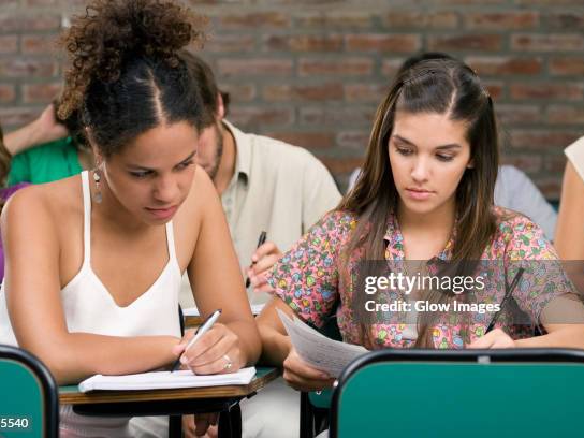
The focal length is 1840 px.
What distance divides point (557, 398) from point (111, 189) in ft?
4.38

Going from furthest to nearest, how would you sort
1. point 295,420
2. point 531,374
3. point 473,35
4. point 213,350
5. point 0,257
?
point 473,35, point 0,257, point 295,420, point 213,350, point 531,374

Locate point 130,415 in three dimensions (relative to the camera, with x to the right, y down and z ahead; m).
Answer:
(-0.30, 0.36, 3.38)

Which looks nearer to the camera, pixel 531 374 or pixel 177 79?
pixel 531 374

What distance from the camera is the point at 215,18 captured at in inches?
301

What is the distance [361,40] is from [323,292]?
11.8 ft

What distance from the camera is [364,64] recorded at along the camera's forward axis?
7653 mm

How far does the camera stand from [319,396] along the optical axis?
4.45 m

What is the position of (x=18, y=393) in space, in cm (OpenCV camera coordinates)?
(-46, 29, 308)

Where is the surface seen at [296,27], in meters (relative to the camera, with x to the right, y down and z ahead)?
(0.02, -0.80, 7.64)

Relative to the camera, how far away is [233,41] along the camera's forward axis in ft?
25.1

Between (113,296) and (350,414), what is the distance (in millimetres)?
1059

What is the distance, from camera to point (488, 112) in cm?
406

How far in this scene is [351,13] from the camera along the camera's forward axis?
7620 millimetres

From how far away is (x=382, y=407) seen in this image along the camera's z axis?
116 inches

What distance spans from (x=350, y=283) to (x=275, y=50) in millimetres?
3683

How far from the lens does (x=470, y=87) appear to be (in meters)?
4.03

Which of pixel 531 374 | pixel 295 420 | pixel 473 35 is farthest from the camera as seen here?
pixel 473 35

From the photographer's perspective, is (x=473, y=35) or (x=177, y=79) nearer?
(x=177, y=79)

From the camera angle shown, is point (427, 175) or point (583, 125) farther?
point (583, 125)

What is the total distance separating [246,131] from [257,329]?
150 inches

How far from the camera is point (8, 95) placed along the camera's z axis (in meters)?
7.87

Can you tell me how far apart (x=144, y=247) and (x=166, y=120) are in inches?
17.9
